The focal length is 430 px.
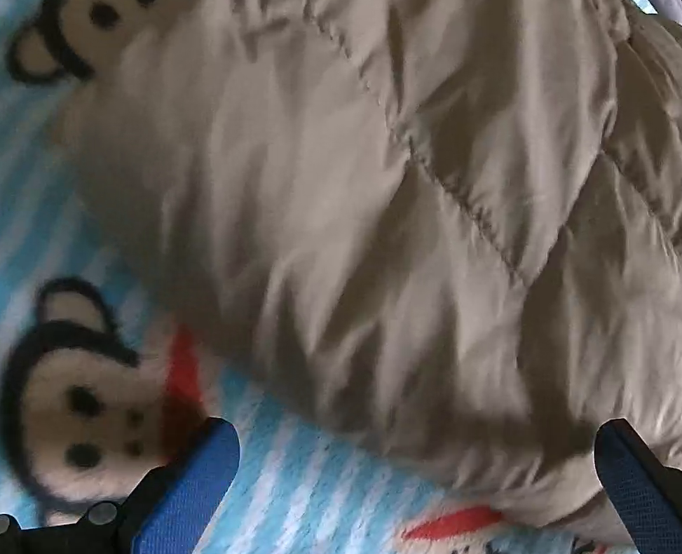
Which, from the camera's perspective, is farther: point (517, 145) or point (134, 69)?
point (517, 145)

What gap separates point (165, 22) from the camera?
0.095 m

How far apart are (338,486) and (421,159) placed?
0.367ft

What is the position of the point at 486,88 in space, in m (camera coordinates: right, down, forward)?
(0.043, -0.059, 0.119)

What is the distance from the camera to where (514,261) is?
0.123m

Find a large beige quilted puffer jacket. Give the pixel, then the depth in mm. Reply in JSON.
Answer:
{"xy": [411, 168], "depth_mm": 113}

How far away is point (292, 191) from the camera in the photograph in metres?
0.100

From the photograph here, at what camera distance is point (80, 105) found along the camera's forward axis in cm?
9.4

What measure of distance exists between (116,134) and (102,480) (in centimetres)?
9.3

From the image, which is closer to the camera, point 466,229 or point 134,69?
point 134,69

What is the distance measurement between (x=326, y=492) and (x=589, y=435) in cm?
9.5

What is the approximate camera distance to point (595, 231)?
0.441 ft

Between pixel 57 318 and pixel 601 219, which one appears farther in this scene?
pixel 601 219

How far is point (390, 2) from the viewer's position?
10.9 centimetres

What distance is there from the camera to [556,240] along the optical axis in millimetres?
133

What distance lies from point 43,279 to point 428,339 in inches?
4.02

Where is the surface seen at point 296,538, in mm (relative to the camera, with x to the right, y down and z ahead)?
(-19, 90, 131)

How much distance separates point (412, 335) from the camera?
107 millimetres
